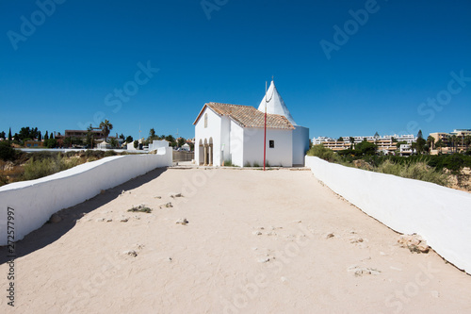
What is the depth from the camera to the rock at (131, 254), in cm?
428.9
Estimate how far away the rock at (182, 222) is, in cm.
611.1
